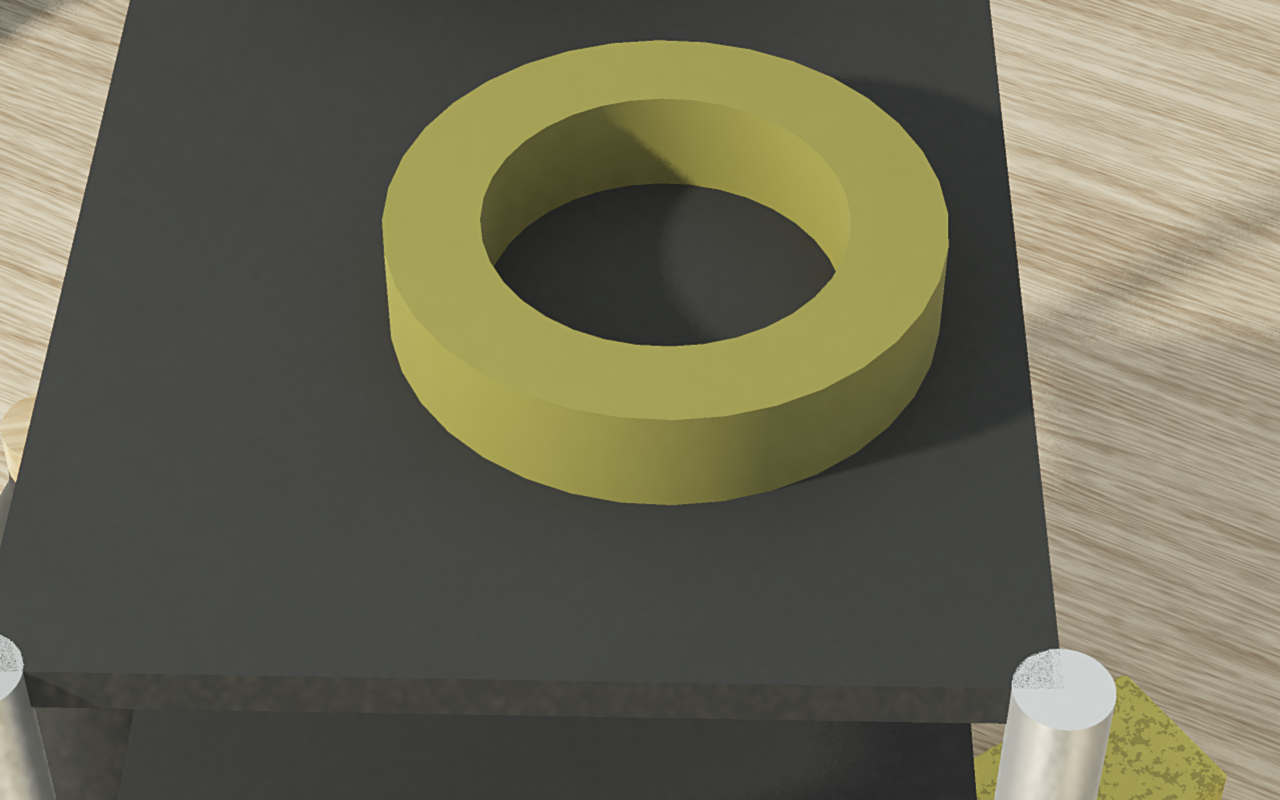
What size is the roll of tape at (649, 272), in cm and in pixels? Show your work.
Actual size ≈ 11.2 cm
Edges: (386, 272), (945, 272)
Size in the image = 945 − 386 = 559 px
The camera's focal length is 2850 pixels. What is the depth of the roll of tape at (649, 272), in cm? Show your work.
Depth = focal length × actual size ÷ size in the image = 2850 × 11.2 ÷ 559 = 57.1 cm
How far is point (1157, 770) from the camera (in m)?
1.141
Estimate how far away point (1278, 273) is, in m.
1.404
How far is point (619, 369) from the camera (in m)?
0.553
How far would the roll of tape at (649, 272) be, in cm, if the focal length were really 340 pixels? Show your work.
Depth = focal length × actual size ÷ size in the image = 340 × 11.2 ÷ 559 = 6.8 cm
